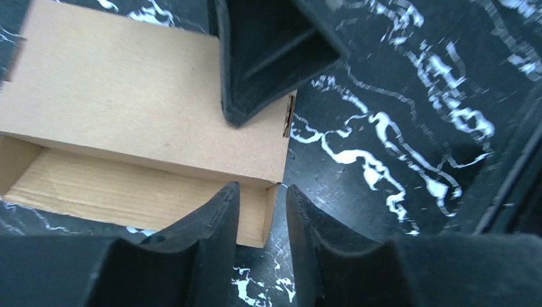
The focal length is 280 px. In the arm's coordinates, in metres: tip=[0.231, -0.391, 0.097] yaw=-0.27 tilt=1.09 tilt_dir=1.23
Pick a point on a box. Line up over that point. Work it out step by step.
Box: pixel (123, 149)
Spot straight below the gripper: (251, 196)
Gap right in the picture ≈ -0.083 m
Gap up in the picture ≈ 0.025 m
Picture right, in the arm's axes = (cos(yaw), sin(yaw)) = (cos(-0.27), sin(-0.27)) = (0.964, -0.267)
Picture up, in the arm's axes = (-sin(yaw), cos(yaw)) = (0.267, 0.964)
Move = gap right * picture right + gap up * picture up = -0.083 * (0.964, -0.267) + 0.025 * (0.267, 0.964) = (-0.073, 0.046) m
Target = tip + move = (0.231, -0.391) + (-0.073, 0.046) = (0.158, -0.345) m
Distance to move = sqrt((-0.073)^2 + 0.046^2) = 0.086 m
Already lined up (within 0.02 m)? 0.086 >= 0.02, so no
